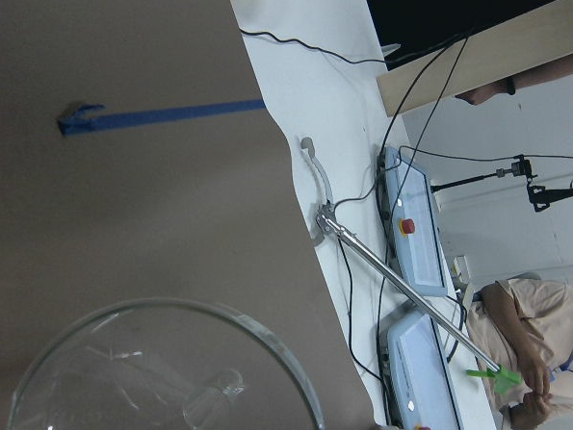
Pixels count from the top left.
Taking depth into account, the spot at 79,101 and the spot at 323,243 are 45 centimeters apart.
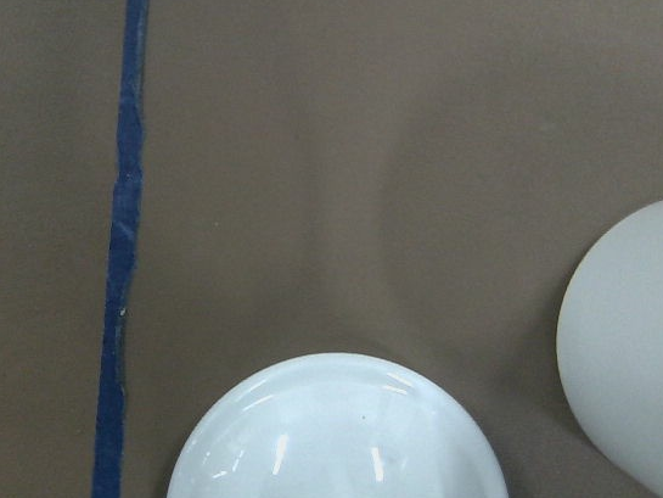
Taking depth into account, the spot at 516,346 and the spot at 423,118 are 8 centimeters apart.
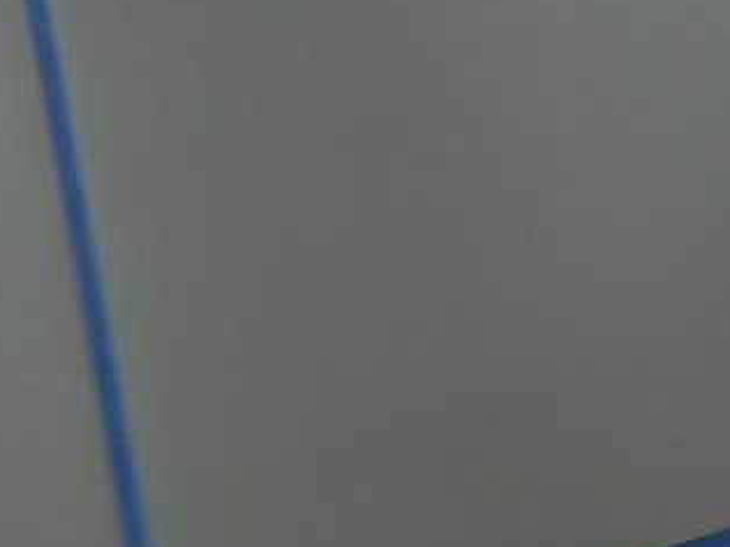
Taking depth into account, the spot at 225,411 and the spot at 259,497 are 4 centimeters apart.
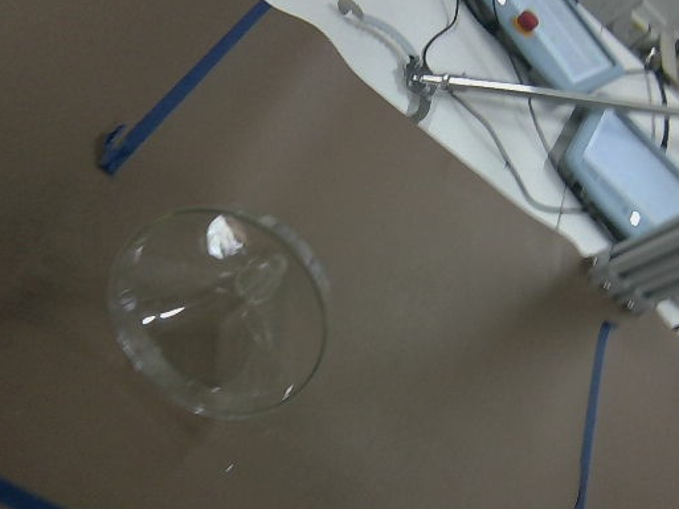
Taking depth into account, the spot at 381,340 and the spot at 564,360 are 18 centimeters apart.
